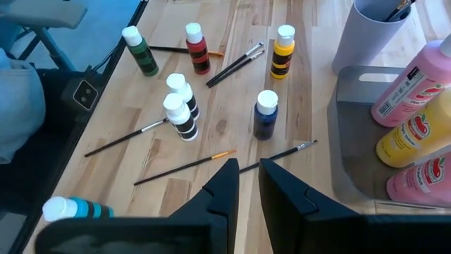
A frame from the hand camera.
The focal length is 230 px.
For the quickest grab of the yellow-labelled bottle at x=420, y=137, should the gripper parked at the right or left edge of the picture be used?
Right
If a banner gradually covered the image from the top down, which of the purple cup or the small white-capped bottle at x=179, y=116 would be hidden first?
The purple cup
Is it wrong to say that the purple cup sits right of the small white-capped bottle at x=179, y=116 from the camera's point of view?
No
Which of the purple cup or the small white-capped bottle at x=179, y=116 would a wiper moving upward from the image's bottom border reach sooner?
The small white-capped bottle
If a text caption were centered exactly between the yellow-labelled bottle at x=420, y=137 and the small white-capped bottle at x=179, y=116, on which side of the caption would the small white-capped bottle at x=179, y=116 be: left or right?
Left
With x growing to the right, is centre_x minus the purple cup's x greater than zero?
No
